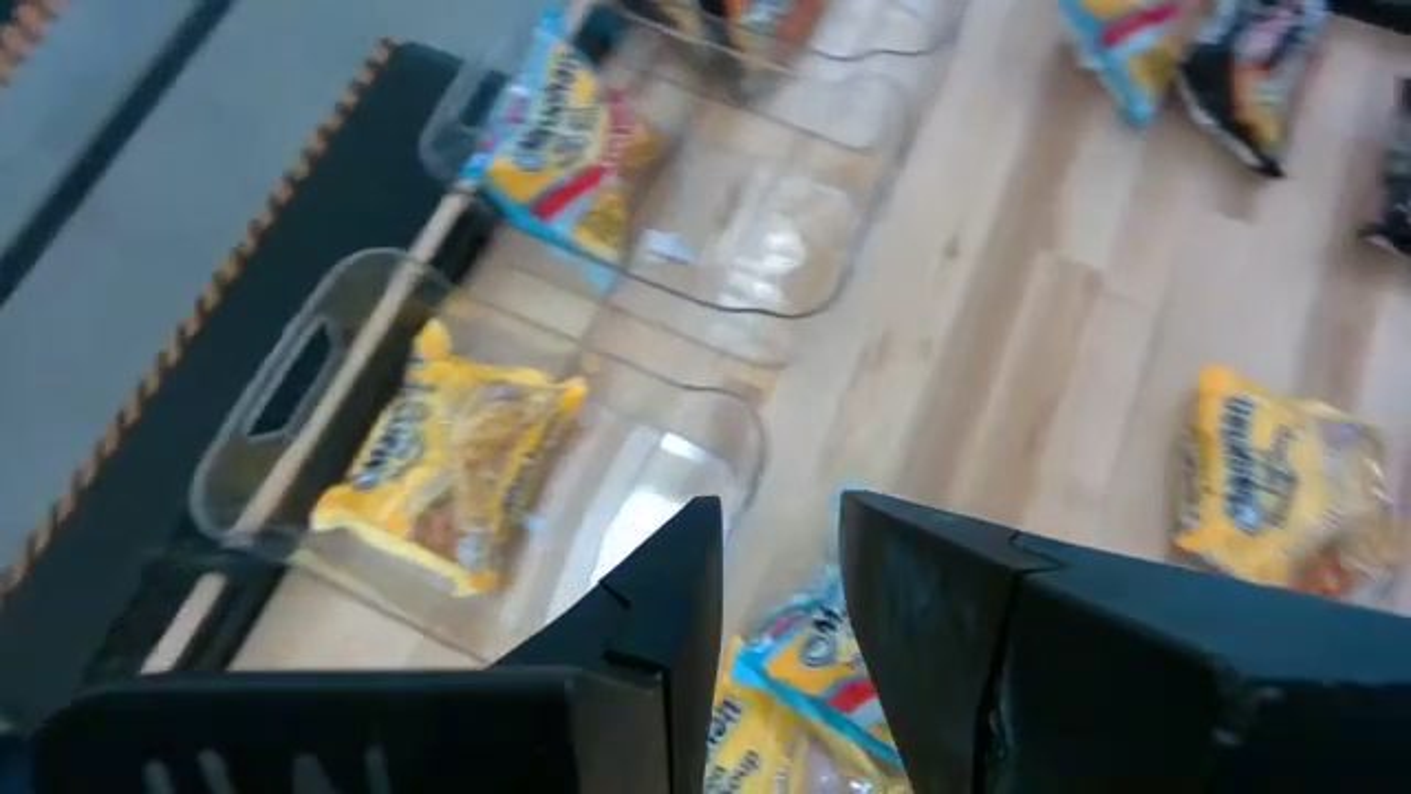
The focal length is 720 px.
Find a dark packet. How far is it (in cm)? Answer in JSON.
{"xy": [1251, 51], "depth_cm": 47.0}
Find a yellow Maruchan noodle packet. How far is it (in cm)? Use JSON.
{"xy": [1286, 510], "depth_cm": 39.6}
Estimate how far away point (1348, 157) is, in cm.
51.7
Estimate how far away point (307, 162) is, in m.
1.56
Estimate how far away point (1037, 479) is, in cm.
45.0
